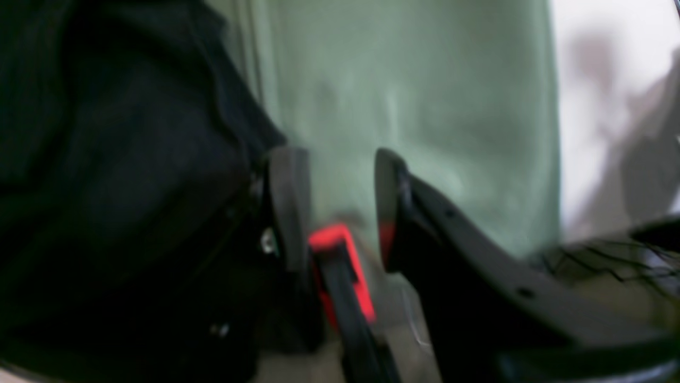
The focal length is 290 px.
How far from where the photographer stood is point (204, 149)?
0.159 meters

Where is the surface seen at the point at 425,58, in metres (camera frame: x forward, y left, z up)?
(0.170, -0.050, 0.078)

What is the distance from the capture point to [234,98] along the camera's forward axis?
0.158 meters

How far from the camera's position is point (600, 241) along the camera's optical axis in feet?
0.632

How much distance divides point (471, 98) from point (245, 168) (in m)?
0.138

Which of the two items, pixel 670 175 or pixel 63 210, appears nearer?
pixel 63 210

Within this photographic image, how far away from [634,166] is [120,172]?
0.316 m

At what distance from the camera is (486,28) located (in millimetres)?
173

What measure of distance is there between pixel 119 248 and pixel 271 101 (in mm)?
114

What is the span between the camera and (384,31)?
0.544 feet

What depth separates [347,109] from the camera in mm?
166

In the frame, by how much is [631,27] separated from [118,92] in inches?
12.37

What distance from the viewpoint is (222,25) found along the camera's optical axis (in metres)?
0.155

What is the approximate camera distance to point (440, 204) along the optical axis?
8.3 cm

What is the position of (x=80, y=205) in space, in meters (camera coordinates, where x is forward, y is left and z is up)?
(0.152, 0.138, -0.007)

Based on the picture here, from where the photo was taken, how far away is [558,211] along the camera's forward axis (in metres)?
0.187

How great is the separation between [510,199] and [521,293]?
0.486ft

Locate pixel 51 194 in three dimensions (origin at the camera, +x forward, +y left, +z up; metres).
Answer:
(0.150, 0.152, -0.002)

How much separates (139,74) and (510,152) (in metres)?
0.215
